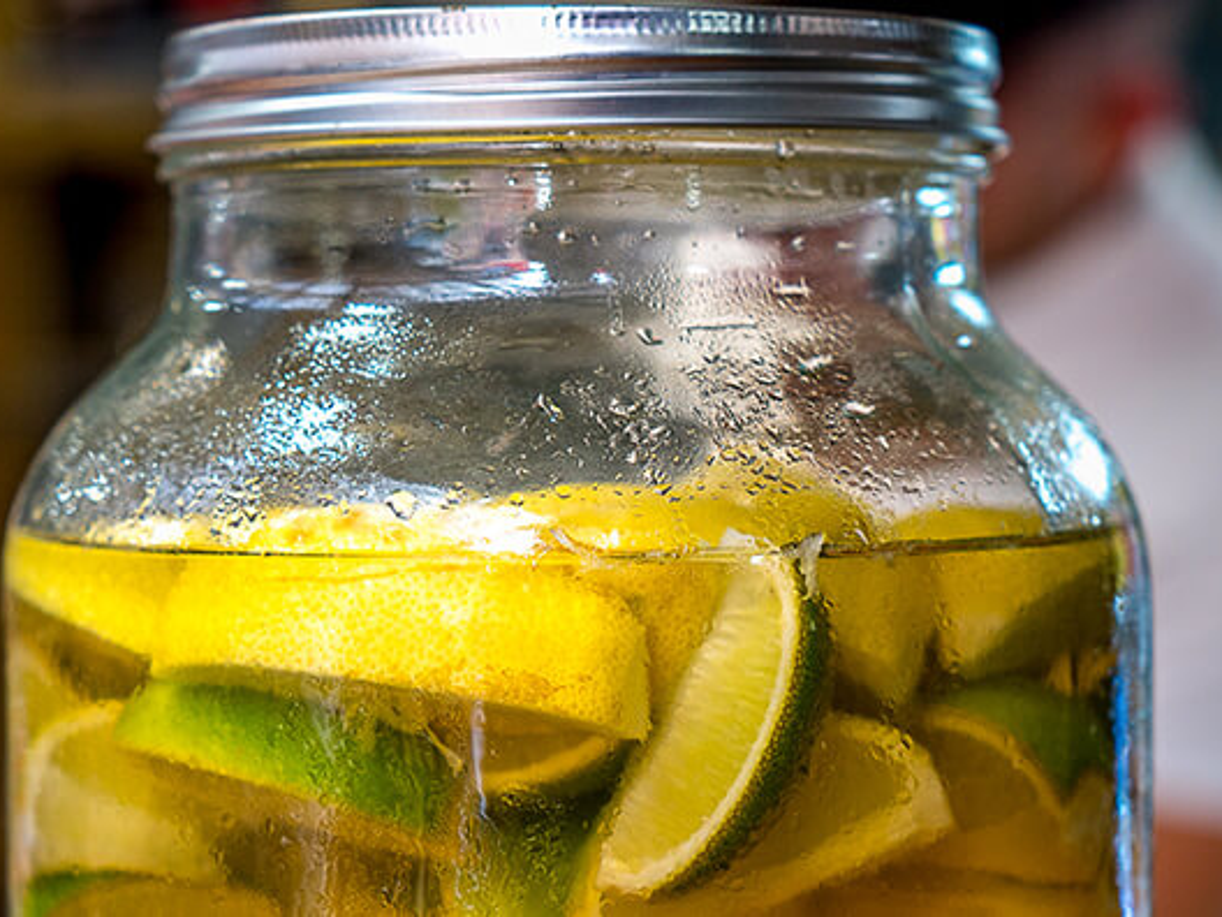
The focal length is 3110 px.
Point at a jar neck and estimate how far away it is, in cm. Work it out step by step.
Location: (572, 225)
Endpoints: (177, 232), (975, 211)
Apparent size = √((975 − 177)² + (232 − 211)²) = 798 px
Physical size ≈ 11.0 cm
Distance from the camera = focal length × physical size / apparent size = 3110 × 11.0 / 798 = 42.9 cm
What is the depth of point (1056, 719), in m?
0.417
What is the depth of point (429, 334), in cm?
41.9
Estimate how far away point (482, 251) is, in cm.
42.4
